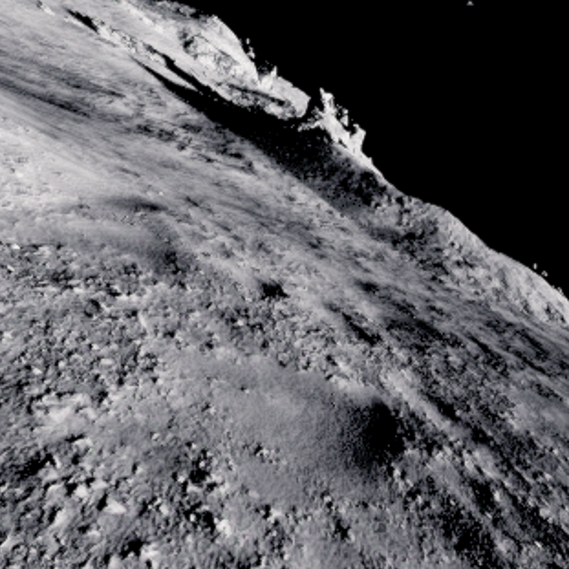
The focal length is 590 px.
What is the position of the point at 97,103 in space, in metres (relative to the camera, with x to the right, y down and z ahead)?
(-6.65, -6.65, 21.47)

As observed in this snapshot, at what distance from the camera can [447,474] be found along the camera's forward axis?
3684mm

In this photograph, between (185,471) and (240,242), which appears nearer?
(185,471)

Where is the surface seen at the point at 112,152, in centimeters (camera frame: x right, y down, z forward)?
(-298, -237, 1054)

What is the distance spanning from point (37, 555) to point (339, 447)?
1769mm

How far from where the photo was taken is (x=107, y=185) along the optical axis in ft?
21.9

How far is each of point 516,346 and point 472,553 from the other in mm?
8065

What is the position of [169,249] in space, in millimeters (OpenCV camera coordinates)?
(-1045, -353, 5618)

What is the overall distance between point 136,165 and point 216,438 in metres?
8.24

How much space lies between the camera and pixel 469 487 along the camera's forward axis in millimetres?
3664

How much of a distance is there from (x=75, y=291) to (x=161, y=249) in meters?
1.64

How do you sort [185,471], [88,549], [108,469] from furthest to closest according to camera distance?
[185,471], [108,469], [88,549]

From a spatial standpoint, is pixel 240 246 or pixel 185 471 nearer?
pixel 185 471

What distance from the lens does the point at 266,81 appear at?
192 feet

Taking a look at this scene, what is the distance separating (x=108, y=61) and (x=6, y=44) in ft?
32.1

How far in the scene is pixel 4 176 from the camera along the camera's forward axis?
522 cm

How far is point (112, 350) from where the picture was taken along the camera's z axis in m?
3.43

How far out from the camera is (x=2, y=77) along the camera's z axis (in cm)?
1555

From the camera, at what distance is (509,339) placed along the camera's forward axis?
11.0 metres

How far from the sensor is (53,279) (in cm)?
399

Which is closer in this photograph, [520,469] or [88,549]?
[88,549]

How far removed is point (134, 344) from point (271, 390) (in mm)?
866

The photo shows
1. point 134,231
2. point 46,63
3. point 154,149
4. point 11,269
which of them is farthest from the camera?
point 46,63
